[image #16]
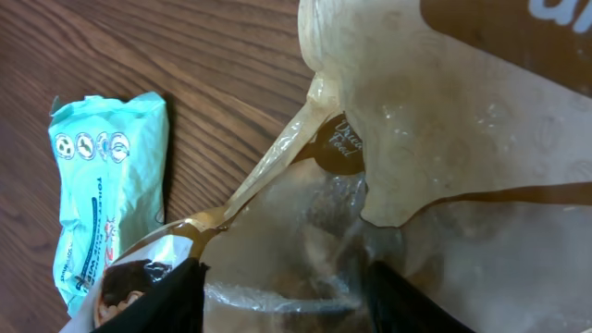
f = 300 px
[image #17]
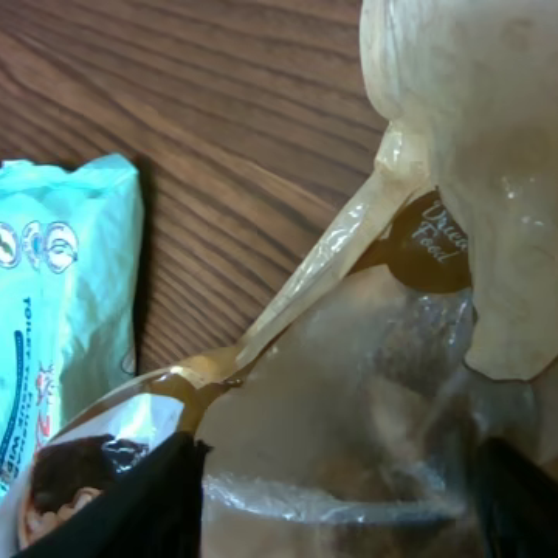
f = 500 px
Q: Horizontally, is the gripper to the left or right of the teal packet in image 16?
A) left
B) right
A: B)
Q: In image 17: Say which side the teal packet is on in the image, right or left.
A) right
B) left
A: B)
